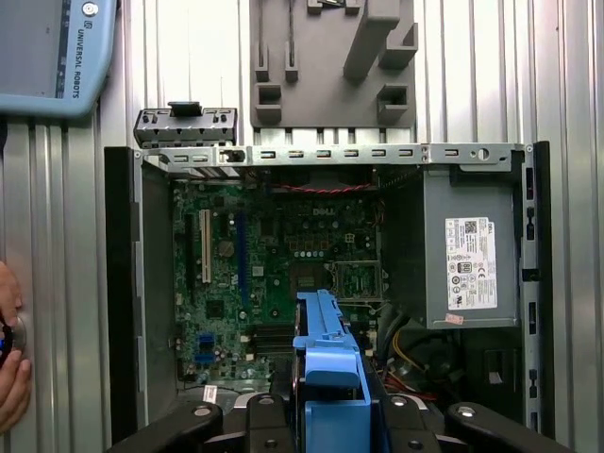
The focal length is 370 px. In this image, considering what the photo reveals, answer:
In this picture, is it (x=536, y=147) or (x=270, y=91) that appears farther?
(x=270, y=91)

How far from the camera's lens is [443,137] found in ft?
1.568

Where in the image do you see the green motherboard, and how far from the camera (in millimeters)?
[274, 264], 450 millimeters

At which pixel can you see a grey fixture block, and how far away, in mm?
(331, 65), 465 mm

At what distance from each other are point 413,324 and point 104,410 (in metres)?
0.403

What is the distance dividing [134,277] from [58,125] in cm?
29.0

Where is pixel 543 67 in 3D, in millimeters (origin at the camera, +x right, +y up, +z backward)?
(315, 215, -483)

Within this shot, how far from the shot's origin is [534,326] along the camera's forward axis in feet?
1.010

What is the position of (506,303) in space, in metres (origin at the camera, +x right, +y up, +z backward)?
(0.174, -0.061, -0.316)

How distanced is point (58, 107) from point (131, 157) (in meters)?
0.213

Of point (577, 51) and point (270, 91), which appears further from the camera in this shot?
point (577, 51)

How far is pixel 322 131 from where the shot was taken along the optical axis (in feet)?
1.556

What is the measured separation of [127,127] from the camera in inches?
18.20

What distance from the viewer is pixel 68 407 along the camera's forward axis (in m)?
0.461

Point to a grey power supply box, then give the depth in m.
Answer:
[469, 251], 0.315 m

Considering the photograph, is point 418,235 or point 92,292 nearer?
point 418,235

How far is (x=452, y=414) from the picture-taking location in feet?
0.340

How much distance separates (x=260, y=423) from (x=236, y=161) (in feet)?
0.744

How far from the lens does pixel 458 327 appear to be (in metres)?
0.315

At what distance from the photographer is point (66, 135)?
460 mm
